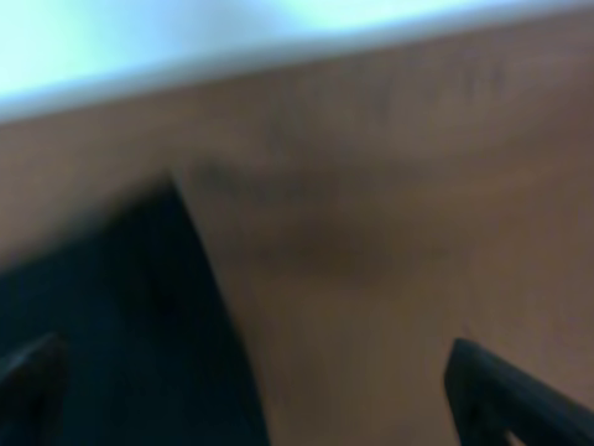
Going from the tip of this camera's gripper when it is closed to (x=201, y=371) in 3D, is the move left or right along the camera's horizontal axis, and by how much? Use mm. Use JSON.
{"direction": "left", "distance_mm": 36}

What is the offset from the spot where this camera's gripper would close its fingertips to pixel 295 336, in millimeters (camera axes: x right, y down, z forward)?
(8, 21, 104)

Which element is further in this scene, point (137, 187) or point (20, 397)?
point (137, 187)

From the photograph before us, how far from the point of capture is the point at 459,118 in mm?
266

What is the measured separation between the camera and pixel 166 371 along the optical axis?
7.18 inches

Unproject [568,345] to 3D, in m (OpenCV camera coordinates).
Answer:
(0.139, 0.063, 0.221)

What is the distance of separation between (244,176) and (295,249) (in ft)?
0.166

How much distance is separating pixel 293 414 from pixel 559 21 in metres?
0.335

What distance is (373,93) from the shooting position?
26.2cm

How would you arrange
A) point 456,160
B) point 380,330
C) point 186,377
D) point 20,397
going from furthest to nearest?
1. point 456,160
2. point 380,330
3. point 186,377
4. point 20,397

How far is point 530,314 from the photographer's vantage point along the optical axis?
0.735ft

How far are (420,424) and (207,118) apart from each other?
0.197 meters

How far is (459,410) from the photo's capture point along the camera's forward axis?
94 millimetres

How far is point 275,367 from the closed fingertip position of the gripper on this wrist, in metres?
0.103

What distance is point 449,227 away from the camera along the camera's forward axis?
23.5 centimetres

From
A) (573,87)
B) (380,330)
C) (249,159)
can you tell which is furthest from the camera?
(573,87)

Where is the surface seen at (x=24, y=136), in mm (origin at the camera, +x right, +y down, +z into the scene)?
(-155, -49, 213)

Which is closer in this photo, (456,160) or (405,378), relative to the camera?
(405,378)

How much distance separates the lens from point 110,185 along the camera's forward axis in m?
0.211

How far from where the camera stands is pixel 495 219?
242 millimetres

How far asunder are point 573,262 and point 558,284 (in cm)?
1.8

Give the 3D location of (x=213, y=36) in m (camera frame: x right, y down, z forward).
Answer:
(-0.049, -0.110, 0.231)

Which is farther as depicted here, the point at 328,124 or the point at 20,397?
the point at 328,124

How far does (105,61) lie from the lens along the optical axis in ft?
0.753

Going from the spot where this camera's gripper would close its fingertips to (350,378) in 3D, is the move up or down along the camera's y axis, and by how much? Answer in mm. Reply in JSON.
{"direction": "down", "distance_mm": 40}

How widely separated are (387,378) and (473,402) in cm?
11.6

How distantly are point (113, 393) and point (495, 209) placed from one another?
0.744ft
